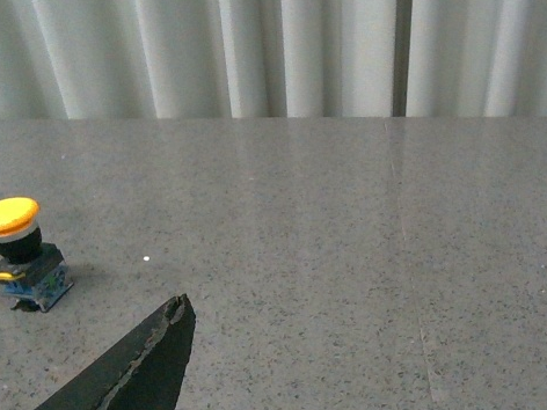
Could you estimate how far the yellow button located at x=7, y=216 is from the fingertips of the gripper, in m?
0.293 m in a straight line.
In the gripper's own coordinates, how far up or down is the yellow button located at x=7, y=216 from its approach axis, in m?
The gripper should go 0.086 m down.
